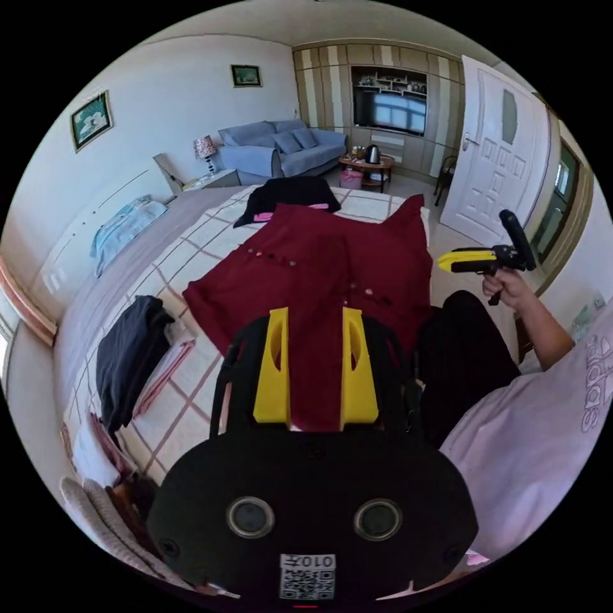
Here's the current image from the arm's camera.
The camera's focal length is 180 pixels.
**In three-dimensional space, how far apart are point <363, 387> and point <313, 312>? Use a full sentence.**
As the crow flies, point <363, 387> to point <313, 312> is 0.275 meters.

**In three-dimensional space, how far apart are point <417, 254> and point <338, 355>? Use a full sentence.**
As the crow flies, point <417, 254> to point <338, 355> is 0.369 meters.

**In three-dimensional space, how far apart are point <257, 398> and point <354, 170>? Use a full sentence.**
As the crow flies, point <257, 398> to point <354, 170> is 2.277 meters.

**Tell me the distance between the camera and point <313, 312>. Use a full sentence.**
Point <313, 312> has a depth from the camera of 0.343 meters.

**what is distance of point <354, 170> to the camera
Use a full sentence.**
From the viewpoint of this photo, point <354, 170> is 1.585 meters away.

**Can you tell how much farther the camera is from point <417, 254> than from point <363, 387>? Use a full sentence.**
With point <363, 387> set to zero depth, point <417, 254> sits at 0.357 meters.

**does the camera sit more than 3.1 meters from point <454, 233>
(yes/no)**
No.

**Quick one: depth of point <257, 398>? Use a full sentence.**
The depth at point <257, 398> is 0.067 meters.

